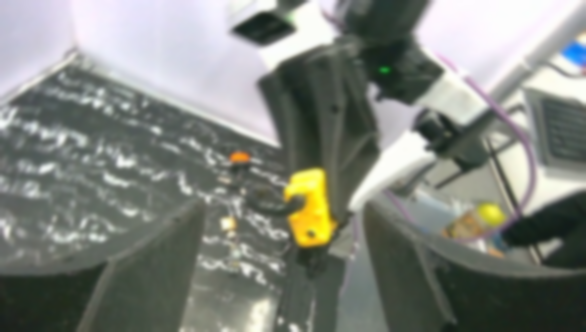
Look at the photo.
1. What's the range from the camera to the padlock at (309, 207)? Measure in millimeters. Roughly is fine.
The depth is 197 millimeters.
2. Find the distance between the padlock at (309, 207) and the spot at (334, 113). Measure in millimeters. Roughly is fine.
I get 74 millimeters.
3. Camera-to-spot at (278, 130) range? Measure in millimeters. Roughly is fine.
It's about 249 millimeters away.
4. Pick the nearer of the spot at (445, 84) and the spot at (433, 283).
The spot at (433, 283), it seems.
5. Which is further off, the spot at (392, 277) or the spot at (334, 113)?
It would be the spot at (334, 113).
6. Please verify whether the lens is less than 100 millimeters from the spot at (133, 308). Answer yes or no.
Yes.
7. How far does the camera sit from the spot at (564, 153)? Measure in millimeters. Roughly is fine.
Its depth is about 597 millimeters.
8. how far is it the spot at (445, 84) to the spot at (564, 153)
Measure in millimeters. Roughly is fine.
The distance is about 432 millimeters.
